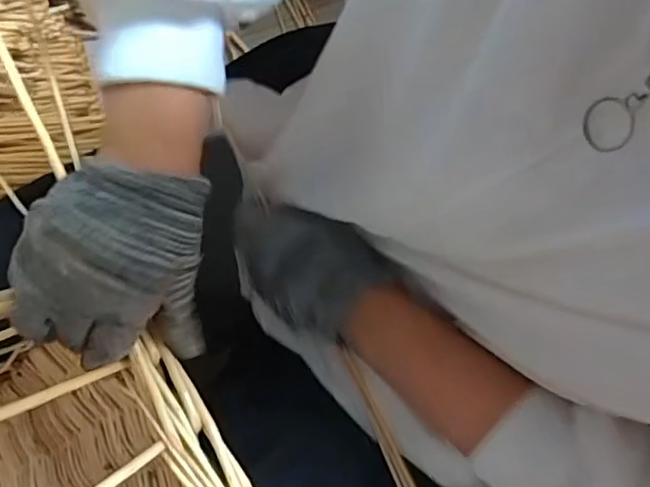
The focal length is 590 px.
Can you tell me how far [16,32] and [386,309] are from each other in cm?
74.6

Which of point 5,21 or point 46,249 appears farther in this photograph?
point 5,21

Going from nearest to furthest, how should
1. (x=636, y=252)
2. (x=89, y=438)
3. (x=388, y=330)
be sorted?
(x=636, y=252), (x=388, y=330), (x=89, y=438)

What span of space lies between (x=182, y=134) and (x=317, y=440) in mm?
241

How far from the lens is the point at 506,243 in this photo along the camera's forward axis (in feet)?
0.89

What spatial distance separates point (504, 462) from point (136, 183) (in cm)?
26.2

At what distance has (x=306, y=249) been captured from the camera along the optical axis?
38.8cm

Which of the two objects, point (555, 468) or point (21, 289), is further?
point (555, 468)

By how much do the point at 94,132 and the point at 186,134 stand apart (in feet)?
2.14

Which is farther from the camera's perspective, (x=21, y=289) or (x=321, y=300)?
(x=321, y=300)

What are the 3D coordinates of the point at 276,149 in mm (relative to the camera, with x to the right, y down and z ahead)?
(-34, -66, 414)

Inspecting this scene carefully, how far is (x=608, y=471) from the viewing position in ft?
1.02

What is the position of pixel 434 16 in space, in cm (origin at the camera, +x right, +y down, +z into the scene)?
(4.8, -9.9, 26.3)

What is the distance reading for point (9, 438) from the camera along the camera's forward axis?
1.915 feet

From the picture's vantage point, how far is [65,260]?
0.28 meters

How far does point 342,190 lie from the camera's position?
0.35 meters

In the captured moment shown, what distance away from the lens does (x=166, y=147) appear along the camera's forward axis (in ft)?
0.99

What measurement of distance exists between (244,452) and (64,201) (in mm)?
218

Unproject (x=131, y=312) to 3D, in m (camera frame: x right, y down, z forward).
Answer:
(-0.094, 0.033, 0.282)

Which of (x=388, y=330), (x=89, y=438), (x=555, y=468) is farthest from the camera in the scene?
(x=89, y=438)

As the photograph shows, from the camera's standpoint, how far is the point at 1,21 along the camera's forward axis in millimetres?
801

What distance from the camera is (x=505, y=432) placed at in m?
0.36
